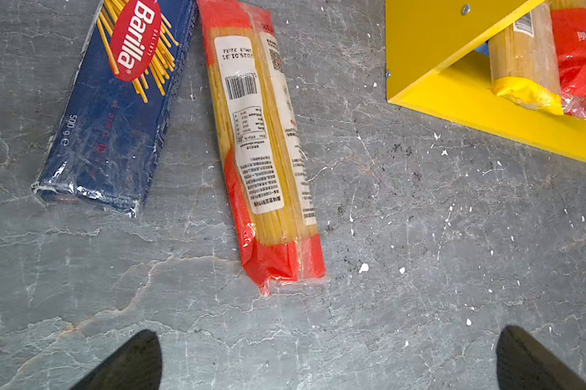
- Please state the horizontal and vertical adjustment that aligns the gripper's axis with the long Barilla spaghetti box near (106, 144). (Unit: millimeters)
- left 169 millimeters, down 24 millimeters
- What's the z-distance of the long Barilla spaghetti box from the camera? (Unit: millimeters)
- approx. 265 millimeters
